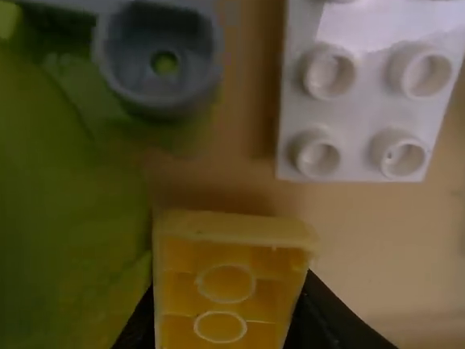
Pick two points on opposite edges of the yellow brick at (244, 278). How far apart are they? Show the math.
Actual size: about 3.4 cm
Edges: (154, 278), (305, 278)
Size in the image = 305 - 154 = 151 px
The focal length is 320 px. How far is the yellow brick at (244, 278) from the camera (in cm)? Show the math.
Distance = focal length * actual size / size in the image = 320 * 3.4 / 151 = 7.2 cm
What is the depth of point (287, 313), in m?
0.073
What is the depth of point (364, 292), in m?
0.099
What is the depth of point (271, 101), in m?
0.072
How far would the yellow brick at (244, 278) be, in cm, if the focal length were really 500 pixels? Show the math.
Distance = focal length * actual size / size in the image = 500 * 3.4 / 151 = 11.3 cm
